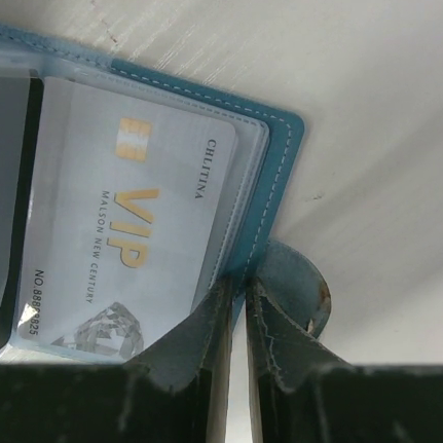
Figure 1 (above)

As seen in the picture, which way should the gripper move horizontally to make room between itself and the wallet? right
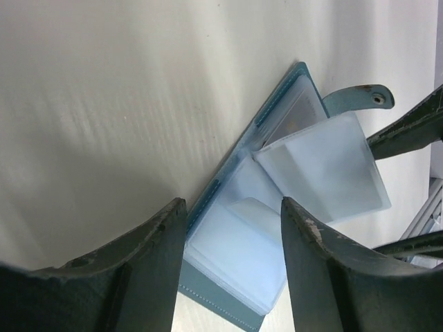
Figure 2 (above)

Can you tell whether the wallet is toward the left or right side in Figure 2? right
